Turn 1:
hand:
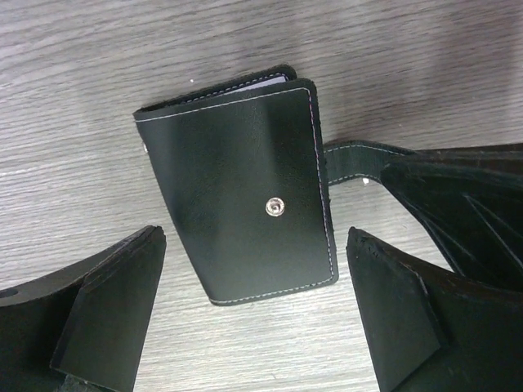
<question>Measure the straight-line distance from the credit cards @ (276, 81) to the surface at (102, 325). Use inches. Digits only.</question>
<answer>4.3</answer>
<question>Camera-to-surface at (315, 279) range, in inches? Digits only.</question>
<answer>6.4</answer>
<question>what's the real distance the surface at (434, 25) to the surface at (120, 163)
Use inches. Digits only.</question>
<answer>6.0</answer>
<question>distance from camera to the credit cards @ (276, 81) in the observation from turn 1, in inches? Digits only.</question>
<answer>5.3</answer>
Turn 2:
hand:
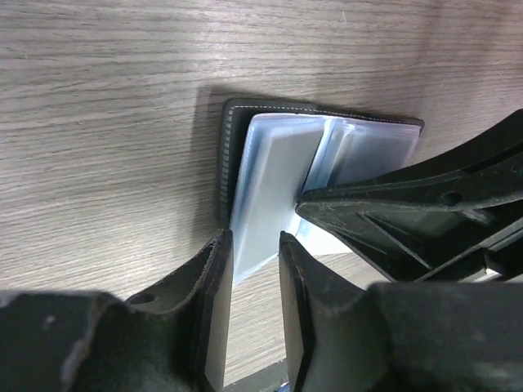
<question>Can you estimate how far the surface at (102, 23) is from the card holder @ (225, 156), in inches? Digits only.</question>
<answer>2.9</answer>
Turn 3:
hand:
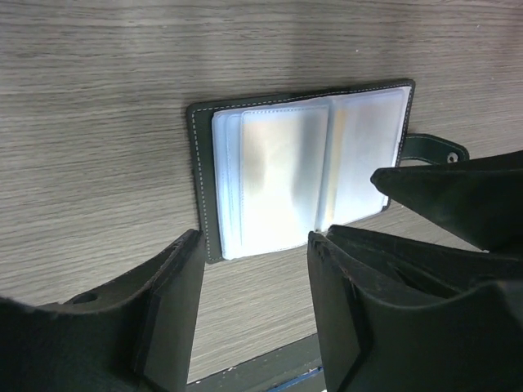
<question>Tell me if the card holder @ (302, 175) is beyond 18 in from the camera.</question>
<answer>No.</answer>
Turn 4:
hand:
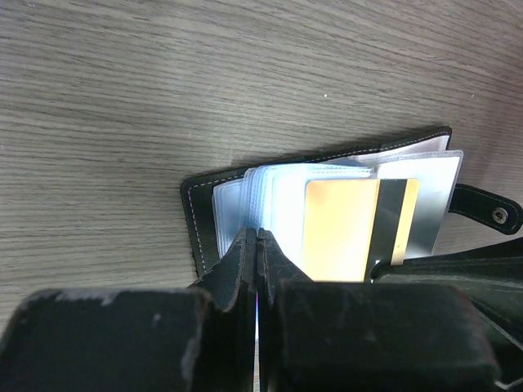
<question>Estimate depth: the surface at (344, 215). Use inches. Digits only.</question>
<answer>6.4</answer>
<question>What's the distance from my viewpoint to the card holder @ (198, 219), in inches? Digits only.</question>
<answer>5.5</answer>
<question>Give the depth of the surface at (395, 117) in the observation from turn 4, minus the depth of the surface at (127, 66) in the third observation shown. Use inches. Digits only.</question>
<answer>1.1</answer>
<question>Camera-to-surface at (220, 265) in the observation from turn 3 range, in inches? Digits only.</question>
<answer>8.6</answer>
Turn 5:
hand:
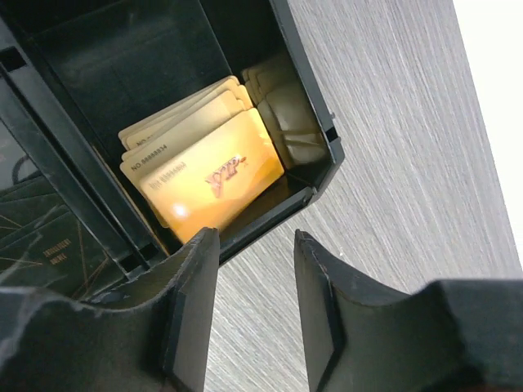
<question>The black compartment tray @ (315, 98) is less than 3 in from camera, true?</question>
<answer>No.</answer>
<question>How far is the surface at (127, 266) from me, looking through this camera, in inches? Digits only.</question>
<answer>5.7</answer>
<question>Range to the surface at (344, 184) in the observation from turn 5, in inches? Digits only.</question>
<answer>11.4</answer>
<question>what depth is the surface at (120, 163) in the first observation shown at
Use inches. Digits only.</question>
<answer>6.2</answer>
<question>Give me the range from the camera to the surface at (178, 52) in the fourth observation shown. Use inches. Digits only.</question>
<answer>4.6</answer>
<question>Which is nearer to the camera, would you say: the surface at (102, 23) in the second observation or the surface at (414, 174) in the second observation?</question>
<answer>surface at (102, 23) in the second observation</answer>
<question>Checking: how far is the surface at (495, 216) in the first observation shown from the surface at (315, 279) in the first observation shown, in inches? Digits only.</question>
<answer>3.4</answer>
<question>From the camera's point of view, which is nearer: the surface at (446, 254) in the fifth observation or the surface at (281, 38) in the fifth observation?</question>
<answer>surface at (281, 38) in the fifth observation</answer>
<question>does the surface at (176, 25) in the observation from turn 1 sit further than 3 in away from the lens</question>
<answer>Yes.</answer>
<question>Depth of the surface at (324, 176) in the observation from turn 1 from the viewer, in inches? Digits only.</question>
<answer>5.5</answer>
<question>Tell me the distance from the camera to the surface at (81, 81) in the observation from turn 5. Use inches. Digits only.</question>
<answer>7.4</answer>
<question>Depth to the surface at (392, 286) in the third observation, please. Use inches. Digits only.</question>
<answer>3.2</answer>
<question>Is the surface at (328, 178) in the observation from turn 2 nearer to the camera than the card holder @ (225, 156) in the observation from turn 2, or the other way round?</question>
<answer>card holder @ (225, 156) in the observation from turn 2</answer>
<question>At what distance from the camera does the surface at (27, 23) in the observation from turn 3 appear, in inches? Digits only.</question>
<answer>4.8</answer>
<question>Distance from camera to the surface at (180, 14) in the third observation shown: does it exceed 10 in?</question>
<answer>No.</answer>
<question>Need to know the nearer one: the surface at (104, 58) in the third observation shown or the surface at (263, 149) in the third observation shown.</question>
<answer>surface at (104, 58) in the third observation shown</answer>
